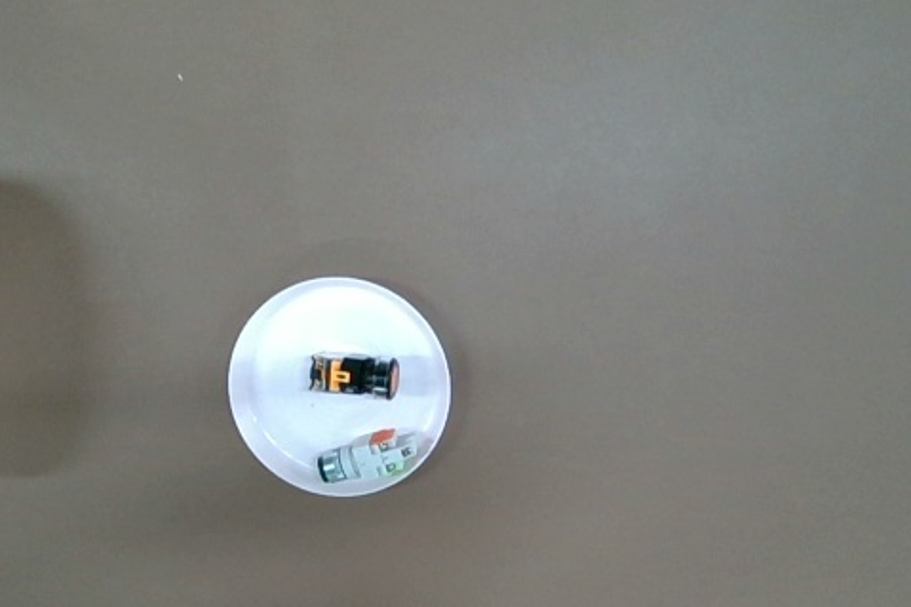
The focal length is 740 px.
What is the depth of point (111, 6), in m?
0.58
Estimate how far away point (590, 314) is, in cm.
60.4
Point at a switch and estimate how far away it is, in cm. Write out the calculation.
Pixel: (354, 377)
Edge pixels: (310, 370), (399, 380)
Span in the image = sqrt((399 - 310)^2 + (380 - 370)^2) = 90 px
Physical span ≈ 7.5 cm
Depth = focal length * physical span / span in the image = 740 * 7.5 / 90 = 61.7 cm
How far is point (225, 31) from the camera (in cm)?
57.7
